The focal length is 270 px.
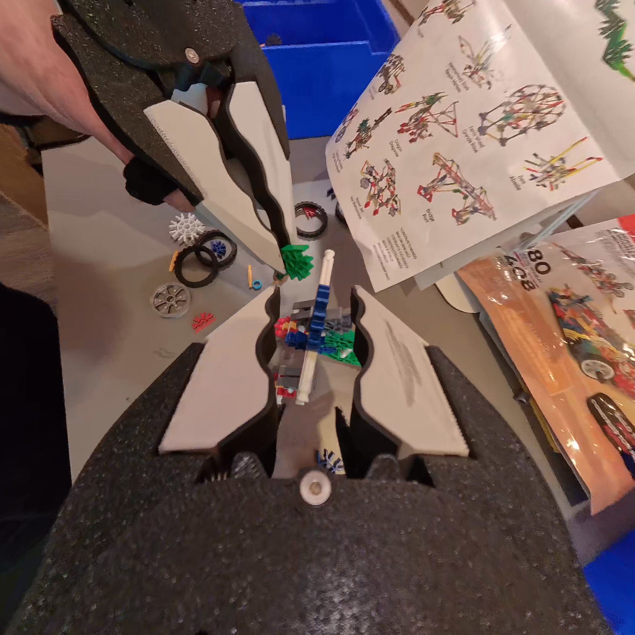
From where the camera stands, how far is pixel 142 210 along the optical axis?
302 millimetres

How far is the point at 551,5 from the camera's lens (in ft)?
0.509

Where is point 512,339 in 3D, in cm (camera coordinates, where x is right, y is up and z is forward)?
(18.9, -2.1, 25.8)

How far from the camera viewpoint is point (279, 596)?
3.9 cm

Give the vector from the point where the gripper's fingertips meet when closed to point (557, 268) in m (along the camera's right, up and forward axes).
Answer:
(0.277, 0.042, 0.155)

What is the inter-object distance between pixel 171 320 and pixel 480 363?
1.017ft

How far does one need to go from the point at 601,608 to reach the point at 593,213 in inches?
16.02

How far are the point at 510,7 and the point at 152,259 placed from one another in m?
0.342

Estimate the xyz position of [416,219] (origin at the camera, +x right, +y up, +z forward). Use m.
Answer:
(0.069, 0.068, 0.184)

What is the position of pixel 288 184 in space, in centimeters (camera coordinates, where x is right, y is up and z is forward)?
(-1.8, 8.3, 16.5)

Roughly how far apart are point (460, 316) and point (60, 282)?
16.19 inches

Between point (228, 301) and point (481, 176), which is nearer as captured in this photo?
point (481, 176)

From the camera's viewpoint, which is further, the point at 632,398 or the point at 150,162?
the point at 632,398

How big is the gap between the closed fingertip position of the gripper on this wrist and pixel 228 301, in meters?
0.152

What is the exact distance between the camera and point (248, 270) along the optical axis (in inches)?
11.09

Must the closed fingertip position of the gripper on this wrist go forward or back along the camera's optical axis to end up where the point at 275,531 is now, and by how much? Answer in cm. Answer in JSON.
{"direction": "back", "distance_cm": 10.7}

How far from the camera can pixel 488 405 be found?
2.87 inches

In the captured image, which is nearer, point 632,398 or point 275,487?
point 275,487

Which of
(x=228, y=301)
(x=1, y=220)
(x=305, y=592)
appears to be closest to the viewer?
(x=305, y=592)

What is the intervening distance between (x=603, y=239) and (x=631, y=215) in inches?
2.55

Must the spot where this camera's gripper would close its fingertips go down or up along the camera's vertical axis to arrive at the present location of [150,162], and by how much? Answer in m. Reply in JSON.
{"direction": "up", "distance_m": 0.056}

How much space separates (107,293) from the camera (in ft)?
0.873

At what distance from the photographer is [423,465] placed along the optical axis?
61 mm

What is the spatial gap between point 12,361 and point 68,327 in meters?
0.044

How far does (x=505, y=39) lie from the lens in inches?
6.45

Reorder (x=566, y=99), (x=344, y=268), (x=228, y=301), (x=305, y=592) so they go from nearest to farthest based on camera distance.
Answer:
(x=305, y=592) < (x=566, y=99) < (x=228, y=301) < (x=344, y=268)

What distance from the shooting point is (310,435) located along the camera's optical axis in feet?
0.775
